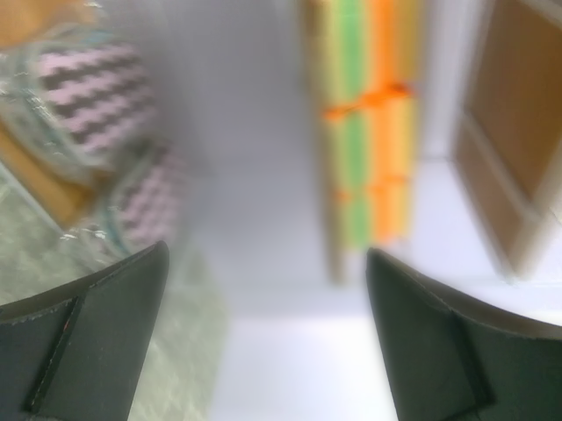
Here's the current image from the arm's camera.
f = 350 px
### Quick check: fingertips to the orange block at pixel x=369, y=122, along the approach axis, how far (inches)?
5.2

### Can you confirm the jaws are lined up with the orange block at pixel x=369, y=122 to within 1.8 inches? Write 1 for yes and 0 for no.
0

